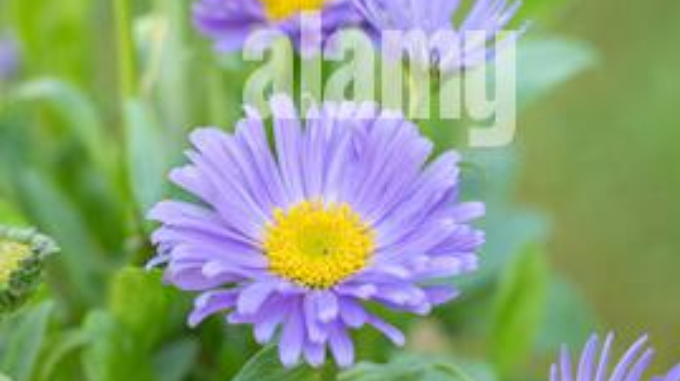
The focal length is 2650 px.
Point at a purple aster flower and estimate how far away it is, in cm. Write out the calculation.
Location: (317, 228)
Edges: (155, 233), (481, 213)
Size in the image = sqrt((481 - 155)^2 + (233 - 213)^2) = 327 px
Real size: about 3.8 cm
Depth = focal length * real size / size in the image = 2650 * 3.8 / 327 = 30.8 cm
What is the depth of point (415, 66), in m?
0.325
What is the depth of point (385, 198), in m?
0.316
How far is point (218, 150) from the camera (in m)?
0.308
